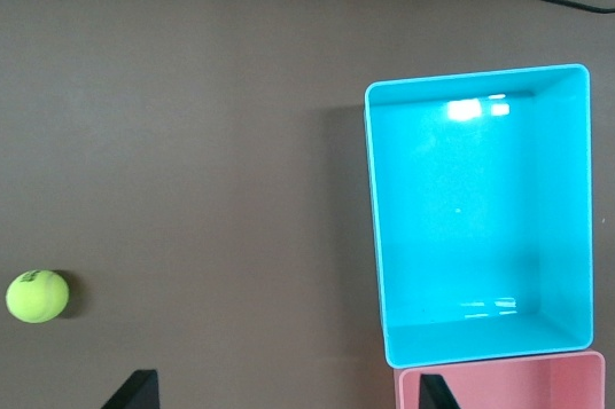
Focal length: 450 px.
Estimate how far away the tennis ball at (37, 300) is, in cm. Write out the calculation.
Physical span ~ 6.5 cm
Edge pixels: (37, 270), (37, 322)
Span in pixels = 322 - 270 = 52 px
Distance from the camera = focal length * physical span / span in pixels = 450 * 6.5 / 52 = 56.2 cm
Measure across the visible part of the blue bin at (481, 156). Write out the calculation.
Physical span ~ 25.1 cm
Edge pixels: (374, 225), (591, 207)
Span in pixels = sqrt((591 - 374)**2 + (225 - 207)**2) = 218 px
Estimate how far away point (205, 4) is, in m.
0.559
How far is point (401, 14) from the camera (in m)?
0.564
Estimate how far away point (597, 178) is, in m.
0.589
